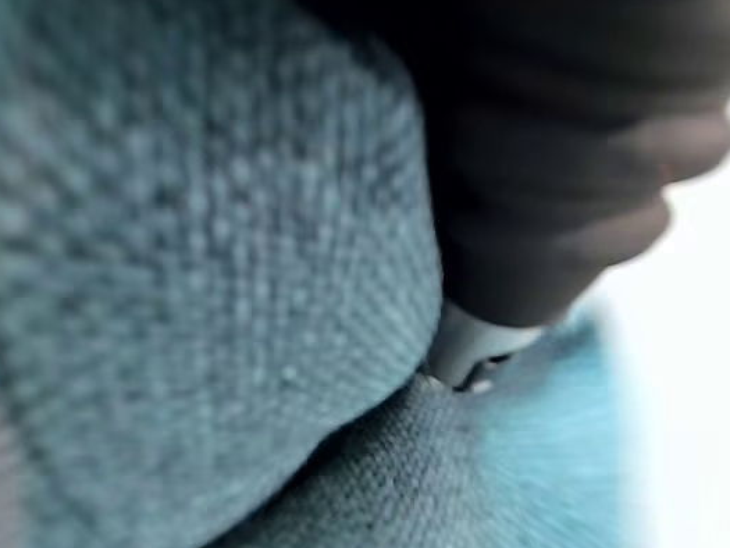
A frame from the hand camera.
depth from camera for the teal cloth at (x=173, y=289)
41 millimetres
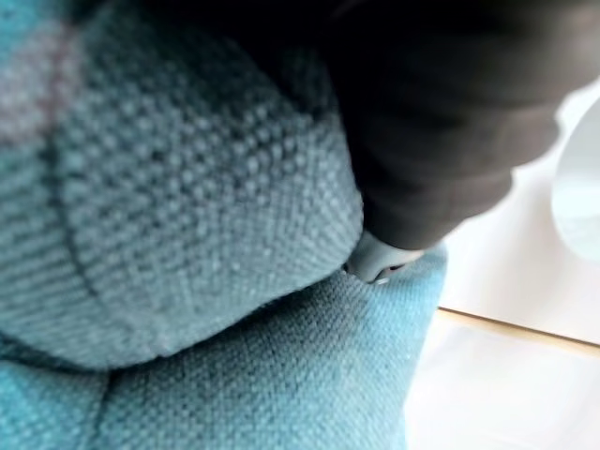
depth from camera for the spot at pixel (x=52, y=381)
57 millimetres
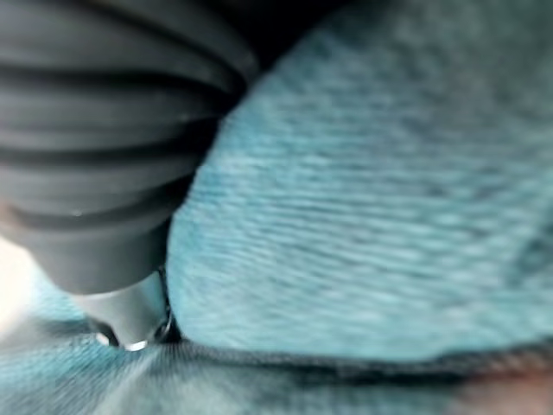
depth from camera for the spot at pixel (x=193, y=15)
40 millimetres
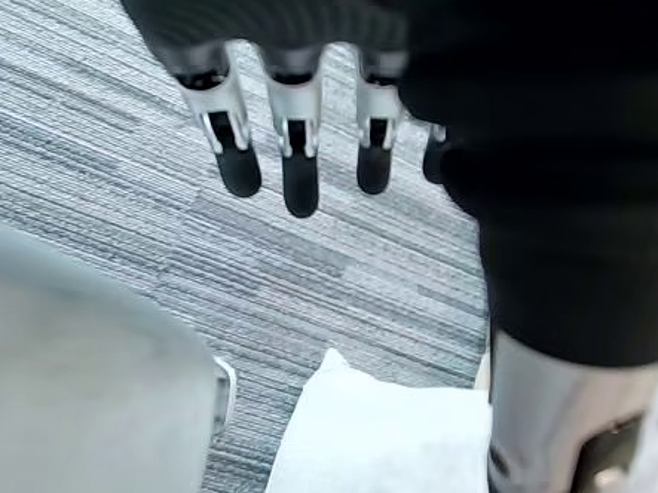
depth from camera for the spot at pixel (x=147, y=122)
563 millimetres
